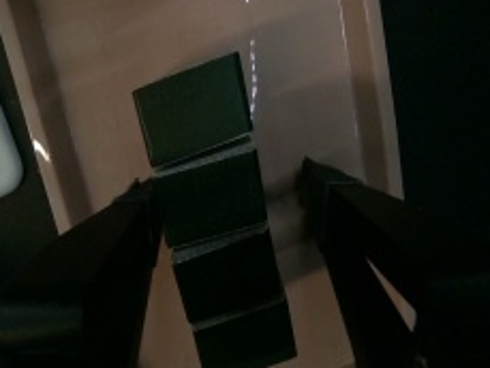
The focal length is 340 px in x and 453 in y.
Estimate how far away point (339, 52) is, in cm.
15.2
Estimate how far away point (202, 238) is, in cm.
12.7
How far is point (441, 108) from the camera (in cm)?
15.9
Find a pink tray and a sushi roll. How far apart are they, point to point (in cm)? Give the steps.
Pink tray: at (93, 20), depth ≈ 14.4 cm
Sushi roll: at (200, 118), depth ≈ 12.2 cm
Difference in the image plane ≈ 5.8 cm
Depth difference = 14.4 - 12.2 = 2.2 cm
Total distance = sqrt(difference in the image plane^2 + depth difference^2) = sqrt(5.8^2 + 2.2^2) = 6.2 cm
